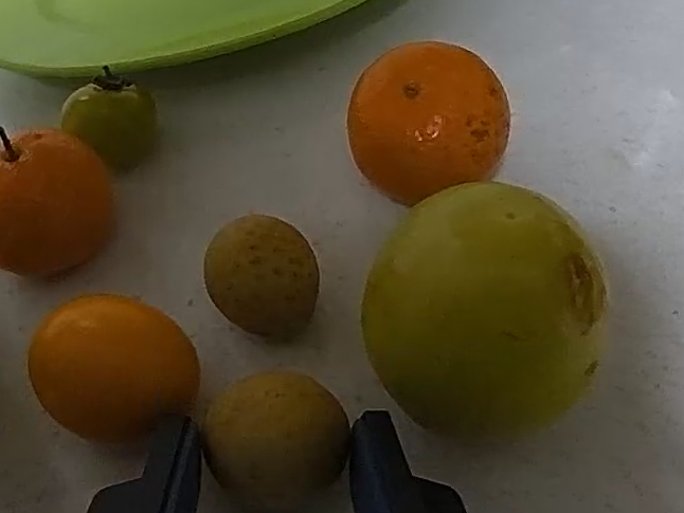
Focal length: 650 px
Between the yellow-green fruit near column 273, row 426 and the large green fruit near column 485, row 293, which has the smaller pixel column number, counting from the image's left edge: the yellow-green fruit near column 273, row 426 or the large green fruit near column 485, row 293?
the yellow-green fruit
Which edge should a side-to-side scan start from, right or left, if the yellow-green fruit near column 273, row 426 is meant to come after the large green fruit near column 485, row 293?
right
